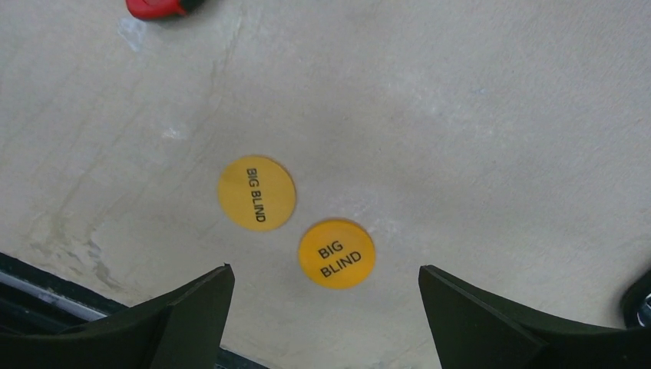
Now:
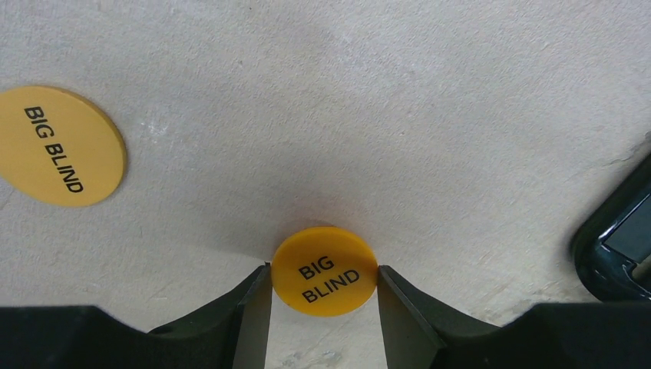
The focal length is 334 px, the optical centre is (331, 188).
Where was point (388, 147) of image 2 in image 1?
[472, 211]
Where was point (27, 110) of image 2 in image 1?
[248, 170]
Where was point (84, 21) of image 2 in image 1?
[292, 122]
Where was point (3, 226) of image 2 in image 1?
[209, 238]
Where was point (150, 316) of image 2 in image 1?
[281, 314]
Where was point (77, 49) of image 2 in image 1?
[284, 136]
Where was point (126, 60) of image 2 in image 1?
[310, 144]
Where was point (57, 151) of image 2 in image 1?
[257, 195]
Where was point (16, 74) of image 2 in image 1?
[246, 148]
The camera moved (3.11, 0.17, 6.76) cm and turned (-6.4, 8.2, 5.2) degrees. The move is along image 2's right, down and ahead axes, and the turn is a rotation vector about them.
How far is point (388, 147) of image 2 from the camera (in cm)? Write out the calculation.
Same point in image 1: (472, 211)
Lens distortion: small
With the camera's turn undone = (472, 211) rotated by (6.4, -8.2, -5.2) degrees = (418, 163)
Shift in x = 418 - 388 = 30 px
Pixels from centre = 418 - 331 = 87 px
Depth = (focal length * move right - pixels from centre * move ahead) / shift = (334 * 3.11 - 87 * 6.76) / 30 = (1038.74 - 588.12) / 30 = 450.62 / 30 = 15.0 cm
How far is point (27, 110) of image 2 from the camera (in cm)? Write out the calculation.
Same point in image 1: (248, 170)
Lens distortion: small
With the camera's turn undone = (248, 170) rotated by (6.4, -8.2, -5.2) degrees = (191, 141)
Shift in x = 191 - 27 = 164 px
Pixels from centre = 191 - 331 = -140 px
Depth = (focal length * move right - pixels from centre * move ahead) / shift = (334 * 3.11 - (-140) * 6.76) / 164 = (1038.74 - (-946.4)) / 164 = 1985.14 / 164 = 12.1 cm
